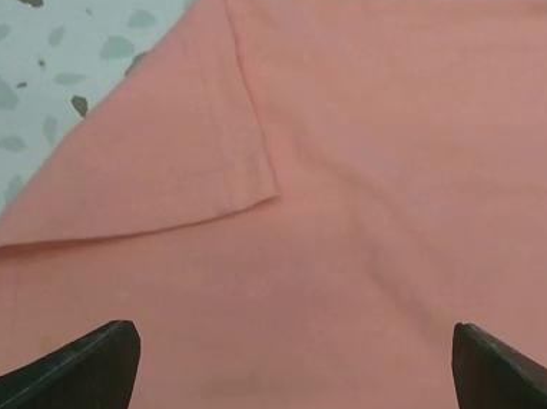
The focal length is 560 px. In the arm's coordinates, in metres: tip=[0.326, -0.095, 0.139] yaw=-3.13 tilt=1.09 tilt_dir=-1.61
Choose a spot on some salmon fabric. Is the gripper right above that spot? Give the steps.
Salmon fabric: at (325, 178)
Going straight down, the gripper lands at: (278, 356)
Error right in the picture ≈ 0.023 m
Error up in the picture ≈ 0.091 m
Picture right, in the arm's axes = (cos(yaw), sin(yaw)) = (cos(-3.13), sin(-3.13)) = (-1.000, -0.012)
Picture up, in the arm's axes = (-sin(yaw), cos(yaw)) = (0.012, -1.000)
Move = error right · picture right + error up · picture up = 0.023 · (-1.000, -0.012) + 0.091 · (0.012, -1.000) = (-0.022, -0.091) m
Goal = tip + move = (0.326, -0.095) + (-0.022, -0.091) = (0.304, -0.186) m
Length of the move = √((-0.022)² + (-0.091)²) = 0.094 m
Lined up (within 0.02 m)? 0.094 ≥ 0.02, so no
